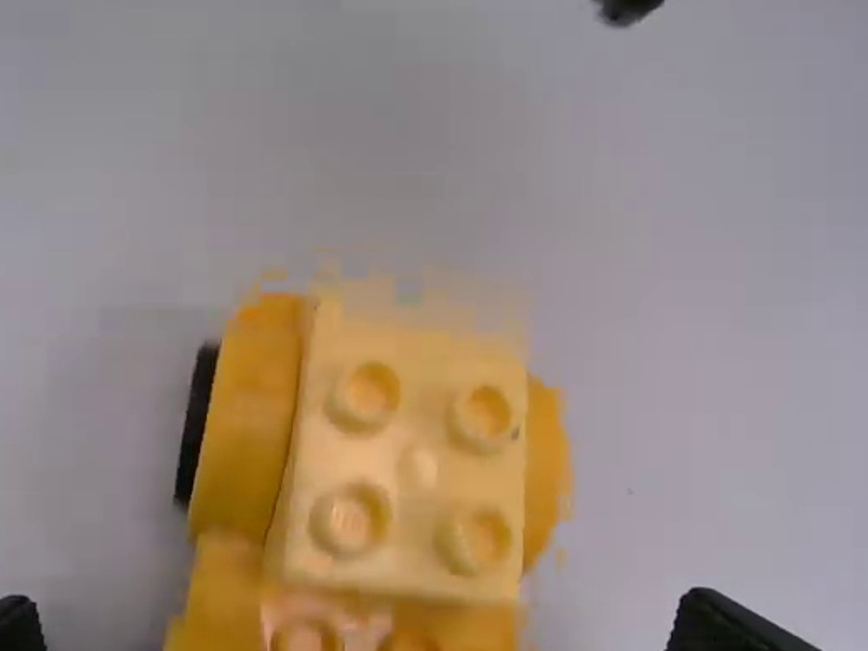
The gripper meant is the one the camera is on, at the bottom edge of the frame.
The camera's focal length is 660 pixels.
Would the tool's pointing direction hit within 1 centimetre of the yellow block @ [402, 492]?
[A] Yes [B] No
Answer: B
